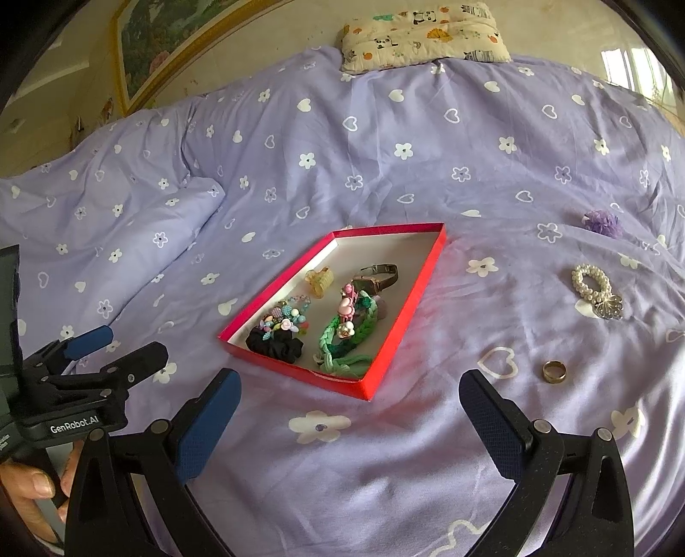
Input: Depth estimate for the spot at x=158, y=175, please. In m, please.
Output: 0.714 m
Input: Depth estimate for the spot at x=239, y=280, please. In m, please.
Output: 0.447 m
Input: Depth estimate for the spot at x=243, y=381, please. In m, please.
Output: 0.250 m
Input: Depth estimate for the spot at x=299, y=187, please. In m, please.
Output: 0.619 m
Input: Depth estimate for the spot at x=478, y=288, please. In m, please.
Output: 0.276 m
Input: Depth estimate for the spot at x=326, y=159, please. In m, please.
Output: 0.587 m
